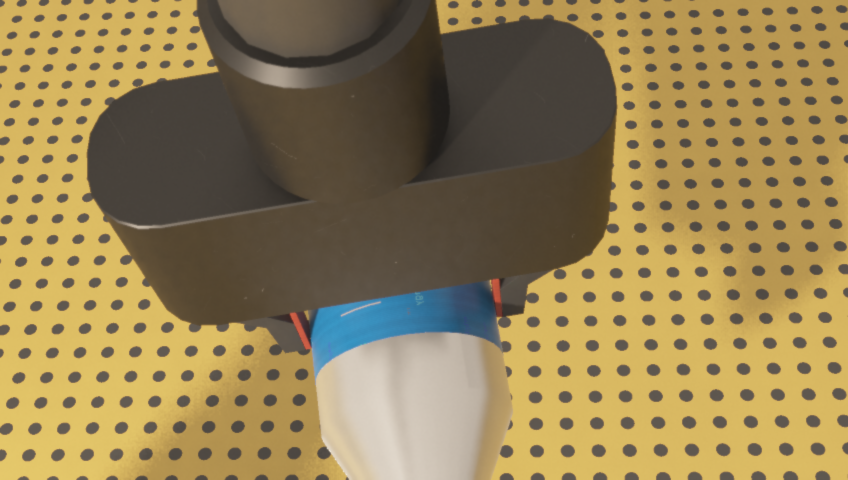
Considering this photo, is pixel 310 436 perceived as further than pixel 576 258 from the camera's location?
Yes

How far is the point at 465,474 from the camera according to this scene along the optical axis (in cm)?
40.7

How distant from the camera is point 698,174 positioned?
2.106ft

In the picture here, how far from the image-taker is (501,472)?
0.553 m

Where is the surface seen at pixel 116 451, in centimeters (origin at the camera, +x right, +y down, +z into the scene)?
(-13.7, 9.4, 57.2)

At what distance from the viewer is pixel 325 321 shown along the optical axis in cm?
42.9

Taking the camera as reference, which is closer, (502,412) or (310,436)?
(502,412)

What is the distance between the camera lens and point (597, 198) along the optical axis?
35.1 cm

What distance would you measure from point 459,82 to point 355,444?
0.440 feet

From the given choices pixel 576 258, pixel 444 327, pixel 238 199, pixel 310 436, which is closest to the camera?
pixel 238 199

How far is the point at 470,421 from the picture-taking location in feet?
1.339

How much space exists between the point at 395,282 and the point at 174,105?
0.264 feet

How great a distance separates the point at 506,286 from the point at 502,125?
0.345 feet

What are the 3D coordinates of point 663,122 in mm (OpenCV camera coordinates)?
(124, -61, 663)

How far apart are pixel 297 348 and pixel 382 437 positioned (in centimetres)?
5.5

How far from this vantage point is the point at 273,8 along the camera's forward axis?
0.258 meters

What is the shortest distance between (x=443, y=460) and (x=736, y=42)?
0.376 meters

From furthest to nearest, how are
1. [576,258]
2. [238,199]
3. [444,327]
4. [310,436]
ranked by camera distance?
1. [310,436]
2. [444,327]
3. [576,258]
4. [238,199]

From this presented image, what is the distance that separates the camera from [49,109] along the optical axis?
0.699m

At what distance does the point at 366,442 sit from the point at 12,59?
16.39 inches

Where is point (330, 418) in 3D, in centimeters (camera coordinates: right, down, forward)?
(-3.0, 5.8, 41.6)

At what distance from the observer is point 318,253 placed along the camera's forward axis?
347 millimetres

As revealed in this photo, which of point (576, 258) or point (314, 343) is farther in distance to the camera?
point (314, 343)
